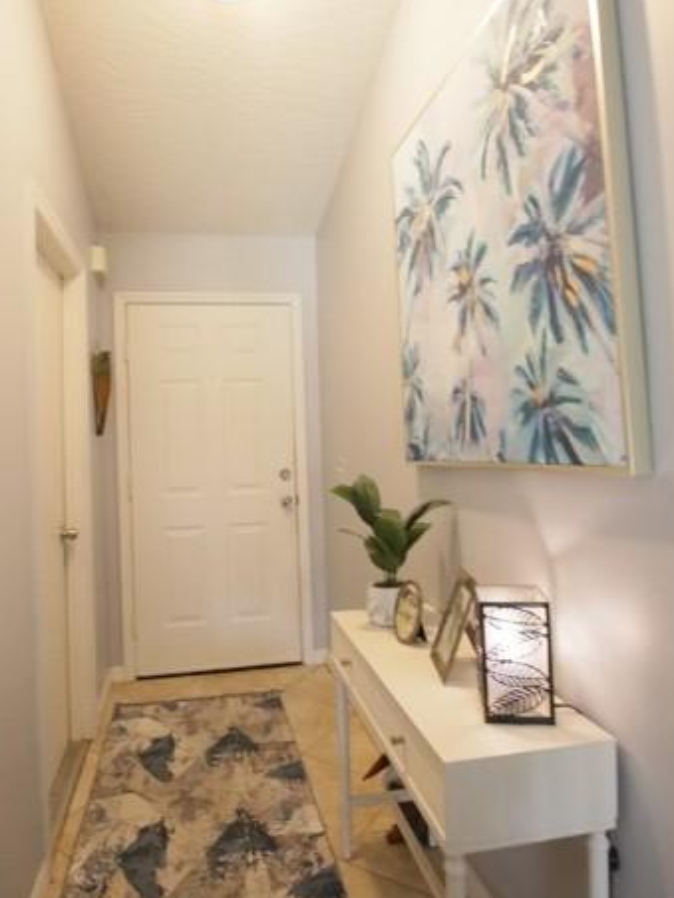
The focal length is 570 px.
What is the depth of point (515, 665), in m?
1.069
